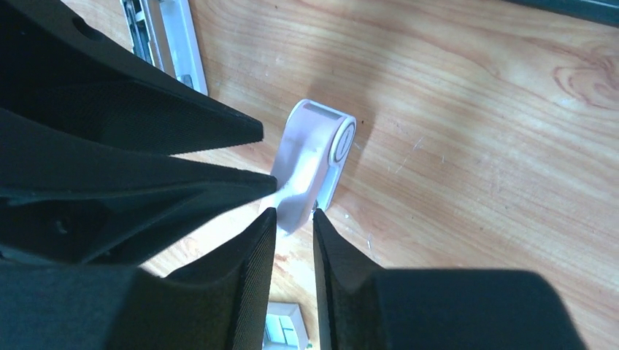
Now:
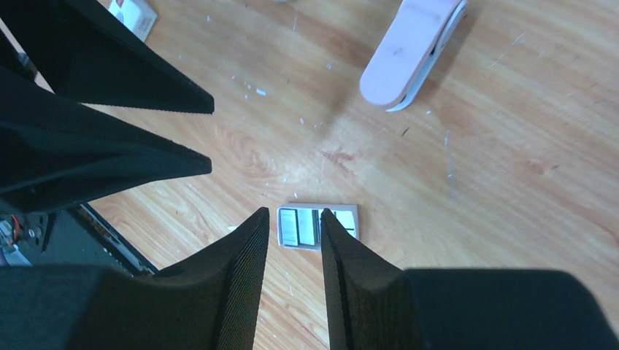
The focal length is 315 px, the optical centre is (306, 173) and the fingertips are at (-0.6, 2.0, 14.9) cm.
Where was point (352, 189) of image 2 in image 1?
[291, 288]
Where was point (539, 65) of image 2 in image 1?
[443, 170]
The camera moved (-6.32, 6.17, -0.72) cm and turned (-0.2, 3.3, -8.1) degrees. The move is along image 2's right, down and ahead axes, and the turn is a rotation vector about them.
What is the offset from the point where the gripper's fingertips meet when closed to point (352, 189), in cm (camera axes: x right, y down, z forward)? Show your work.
Match in image 1: (291, 288)
Lens distortion: small
Corrected for the turn = (291, 288) rotated by (0.2, -3.3, 8.1) degrees = (257, 283)
Parallax in x = 257 - 352 = -95 px
Pixels from centre = 257 - 306 = -49 px
Depth = (focal length · move right - pixels from centre · move ahead) / parallax = (315 · (-6.32) - (-49) · (-0.72)) / (-95) = (-1990.8 - 35.28) / (-95) = -2026.08 / (-95) = 21.3 cm
Right of the camera = (x - centre x) · depth / focal length = (352 - 306) · 21.3 / 315 = 3.1 cm
Down from the camera = (y - centre y) · depth / focal length = (189 - 173) · 21.3 / 315 = 1.1 cm
Offset = (right, down, depth) - fingertips = (3.1, 1.1, 21.3) - (-0.6, 2.0, 14.9) = (3.7, -0.9, 6.4) cm
Would closing now pinch that exact spot? no
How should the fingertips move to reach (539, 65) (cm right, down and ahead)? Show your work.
Match in image 1: (443, 170)
Lens distortion: small
Corrected for the turn = (443, 170) rotated by (0.2, -3.3, 8.1) degrees = (421, 187)
Parallax in y = 187 - 65 = 122 px
Pixels from centre = 187 - 173 = 14 px
Depth = (focal length · move down - pixels from centre · move ahead) / parallax = (315 · 6.17 - 14 · (-0.72)) / 122 = (1943.55 - (-10.08)) / 122 = 1953.63 / 122 = 16.0 cm
Right of the camera ≈ 12.0 cm
Down from the camera ≈ -5.6 cm
Offset = (right, down, depth) - fingertips = (12.0, -5.6, 16.0) - (-0.6, 2.0, 14.9) = (12.6, -7.6, 1.1) cm
Would closing now pinch that exact spot? no
